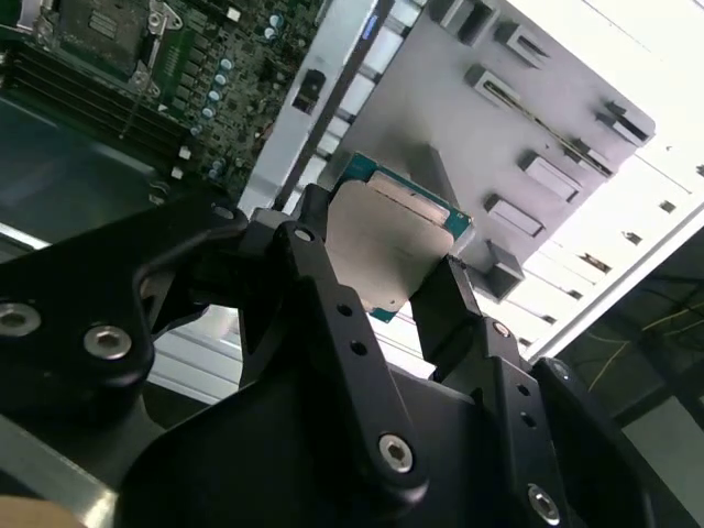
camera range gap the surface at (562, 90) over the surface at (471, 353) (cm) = 23.2
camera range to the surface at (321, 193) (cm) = 14.4
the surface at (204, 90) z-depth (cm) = 34.6
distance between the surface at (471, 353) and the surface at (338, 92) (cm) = 28.2
